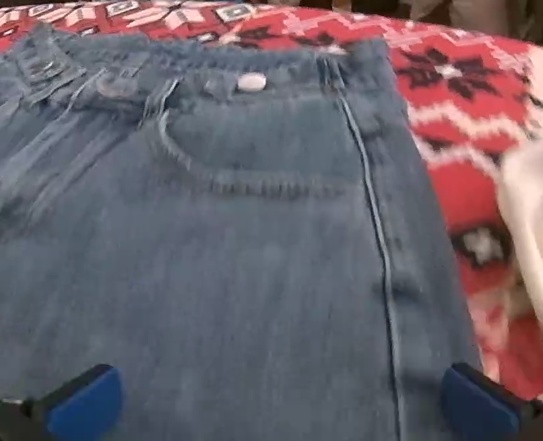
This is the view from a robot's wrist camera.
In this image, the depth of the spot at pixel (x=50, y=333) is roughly 7 inches.
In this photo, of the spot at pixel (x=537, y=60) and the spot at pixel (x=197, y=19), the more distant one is the spot at pixel (x=197, y=19).
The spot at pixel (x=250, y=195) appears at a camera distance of 8 inches.
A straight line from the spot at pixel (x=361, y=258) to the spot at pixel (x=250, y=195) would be 2 inches long.
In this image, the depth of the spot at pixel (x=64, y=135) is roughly 10 inches.
